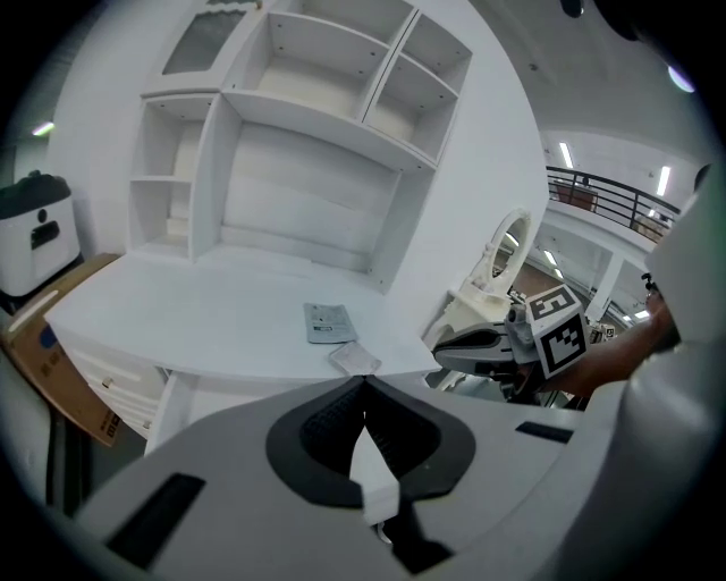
Between the packet at x=355, y=360 and the surface at x=427, y=280, the one that comes first in depth is the packet at x=355, y=360.
The distance from the camera to the surface at x=428, y=334 is 53.5 in.
Taking depth into account, the sachet at x=330, y=325 and the packet at x=355, y=360 are 4.5 in apart.
